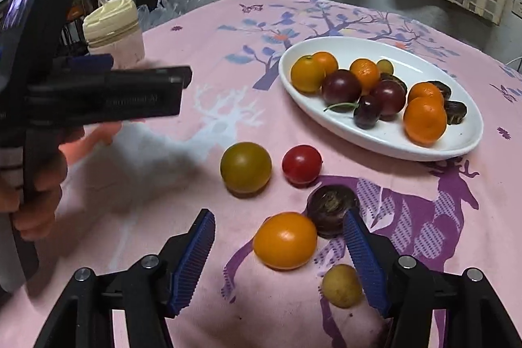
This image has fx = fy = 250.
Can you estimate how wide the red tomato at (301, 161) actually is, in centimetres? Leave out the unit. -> 3.1
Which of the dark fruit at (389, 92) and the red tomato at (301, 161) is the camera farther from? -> dark fruit
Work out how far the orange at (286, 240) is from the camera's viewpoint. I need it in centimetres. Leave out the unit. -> 13.3
